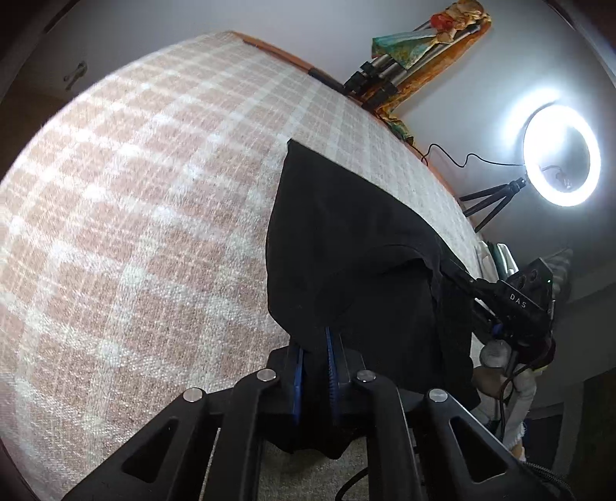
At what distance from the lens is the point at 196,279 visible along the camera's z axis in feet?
0.362

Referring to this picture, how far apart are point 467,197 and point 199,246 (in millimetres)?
662

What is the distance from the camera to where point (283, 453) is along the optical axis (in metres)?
0.097

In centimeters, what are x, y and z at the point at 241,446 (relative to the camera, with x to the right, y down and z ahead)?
(-1.7, 4.5, 4.4)

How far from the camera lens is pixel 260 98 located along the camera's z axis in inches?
7.74

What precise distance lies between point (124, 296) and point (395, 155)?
38.3 cm

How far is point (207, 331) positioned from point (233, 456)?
0.073 meters

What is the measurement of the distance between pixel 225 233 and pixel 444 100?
50.1 cm

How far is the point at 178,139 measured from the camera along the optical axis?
130mm

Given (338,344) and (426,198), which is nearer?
(338,344)

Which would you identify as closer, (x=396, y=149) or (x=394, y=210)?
(x=394, y=210)

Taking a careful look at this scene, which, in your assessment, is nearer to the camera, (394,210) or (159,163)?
(159,163)

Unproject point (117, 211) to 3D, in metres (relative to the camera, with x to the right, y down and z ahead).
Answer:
(-0.105, -0.029, 0.095)

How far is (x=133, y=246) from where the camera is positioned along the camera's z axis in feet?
0.316

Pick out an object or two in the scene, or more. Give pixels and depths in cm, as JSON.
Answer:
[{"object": "pink-and-white checked bed cover", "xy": [134, 231], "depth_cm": 9.8}]

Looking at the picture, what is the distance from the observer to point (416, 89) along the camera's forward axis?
310 mm

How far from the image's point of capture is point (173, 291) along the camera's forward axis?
0.334 feet

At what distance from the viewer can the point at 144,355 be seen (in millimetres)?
83
